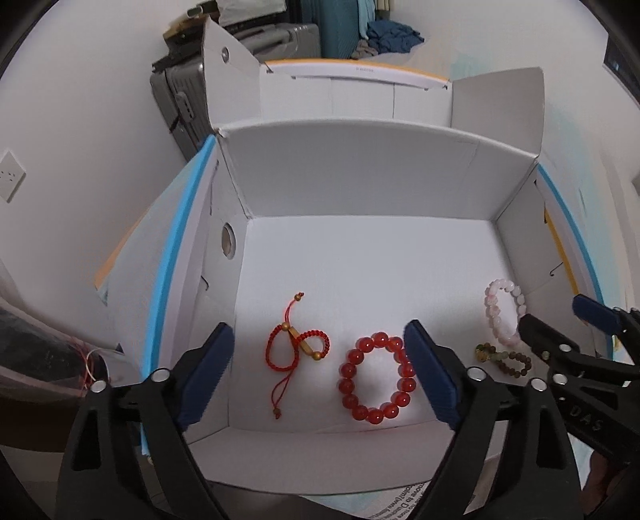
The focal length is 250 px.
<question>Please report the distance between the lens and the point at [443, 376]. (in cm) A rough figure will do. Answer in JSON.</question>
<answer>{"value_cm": 7}</answer>
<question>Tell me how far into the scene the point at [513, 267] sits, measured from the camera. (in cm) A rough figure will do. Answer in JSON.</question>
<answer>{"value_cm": 24}</answer>
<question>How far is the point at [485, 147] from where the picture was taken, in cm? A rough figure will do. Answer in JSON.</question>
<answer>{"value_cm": 18}</answer>
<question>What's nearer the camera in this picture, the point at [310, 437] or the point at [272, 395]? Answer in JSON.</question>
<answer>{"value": "point at [310, 437]"}</answer>
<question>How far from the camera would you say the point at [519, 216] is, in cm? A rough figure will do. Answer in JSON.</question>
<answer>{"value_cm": 22}</answer>
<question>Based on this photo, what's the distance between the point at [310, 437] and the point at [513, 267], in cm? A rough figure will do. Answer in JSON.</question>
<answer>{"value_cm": 29}</answer>
